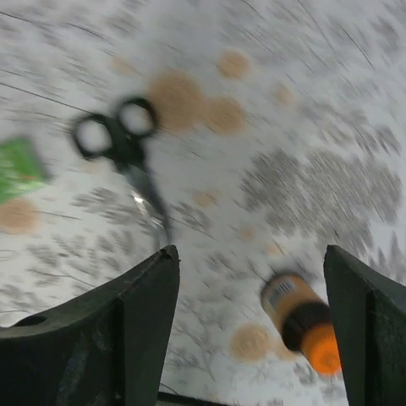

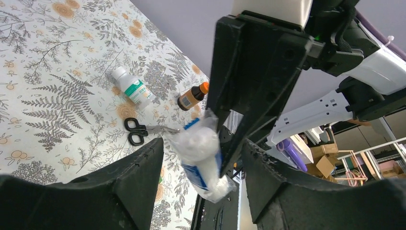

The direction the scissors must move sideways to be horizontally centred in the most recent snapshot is right.
